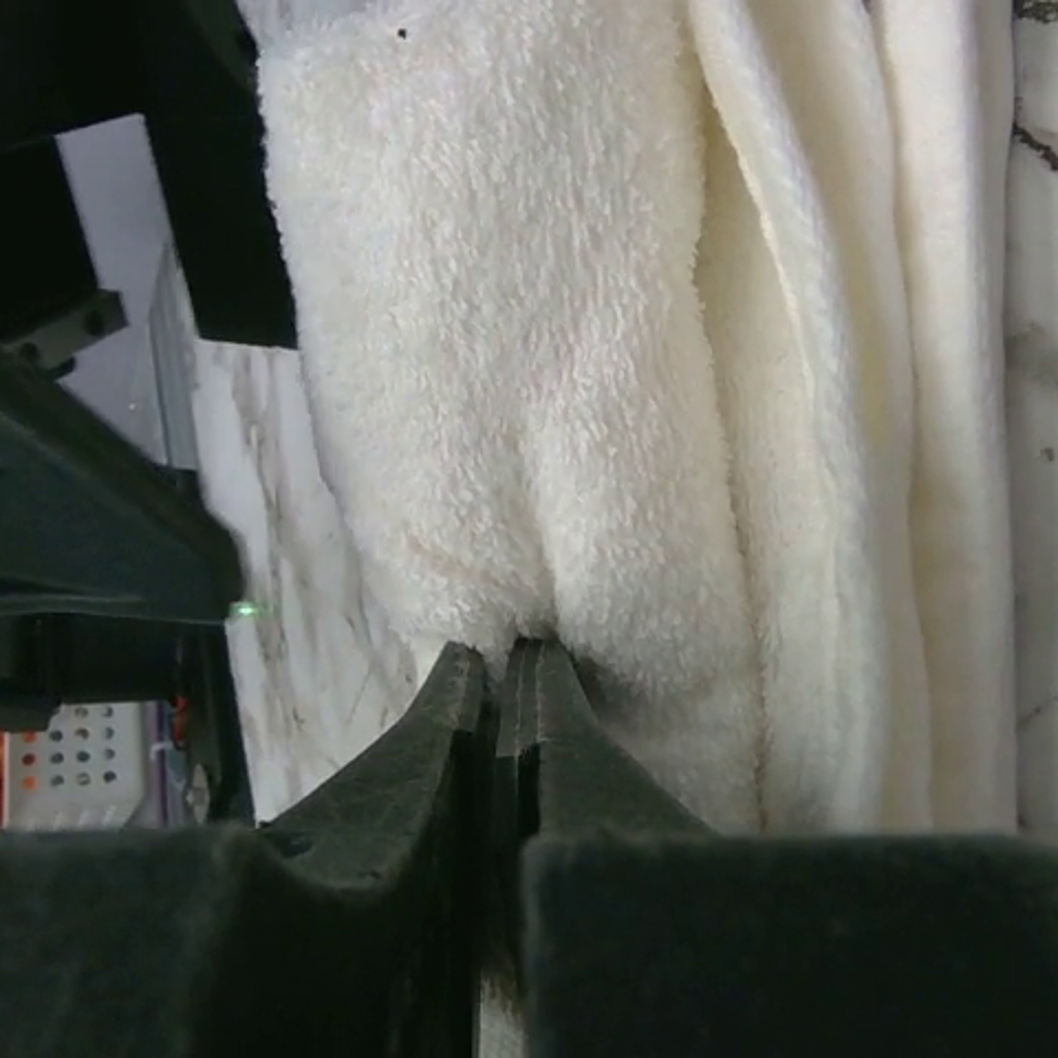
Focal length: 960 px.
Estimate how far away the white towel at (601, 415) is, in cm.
12.8
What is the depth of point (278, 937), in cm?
3.5
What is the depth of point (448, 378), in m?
0.12
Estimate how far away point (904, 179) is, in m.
0.12
